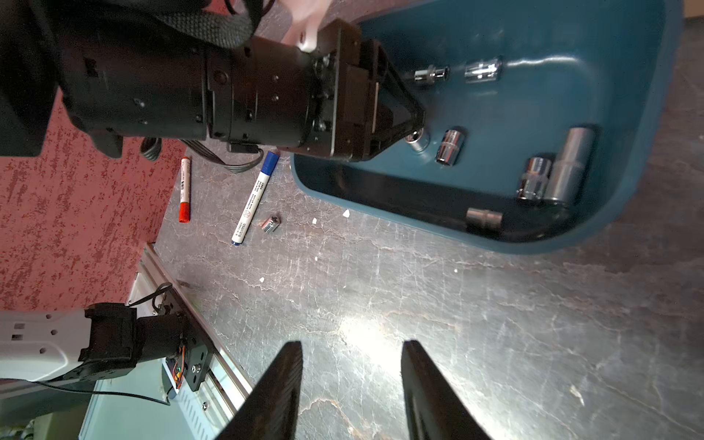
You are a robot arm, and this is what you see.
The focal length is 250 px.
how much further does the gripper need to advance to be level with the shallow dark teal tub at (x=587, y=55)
Around 5.6 in.

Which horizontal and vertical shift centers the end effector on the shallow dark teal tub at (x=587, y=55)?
6.7 in right, then 4.1 in up.

